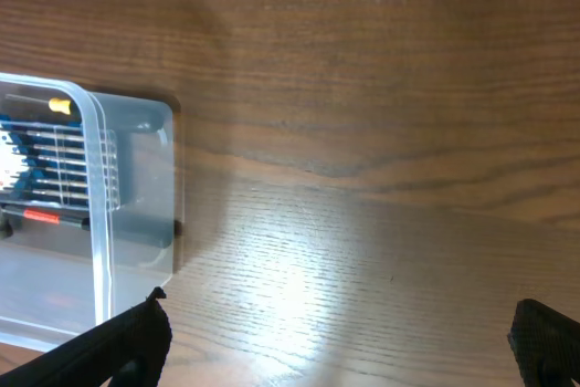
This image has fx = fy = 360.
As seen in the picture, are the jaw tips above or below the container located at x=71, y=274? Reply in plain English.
The jaw tips appear below the container located at x=71, y=274 in the picture.
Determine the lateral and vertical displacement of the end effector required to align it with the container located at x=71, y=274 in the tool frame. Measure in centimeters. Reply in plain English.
The gripper should go 26.7 centimeters left and 14.6 centimeters down.
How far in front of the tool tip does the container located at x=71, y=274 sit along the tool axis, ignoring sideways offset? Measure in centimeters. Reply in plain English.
Looks like 21.7 centimeters.
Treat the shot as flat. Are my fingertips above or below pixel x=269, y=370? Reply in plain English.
In the shot, the fingertips are above pixel x=269, y=370.
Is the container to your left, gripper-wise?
Yes.
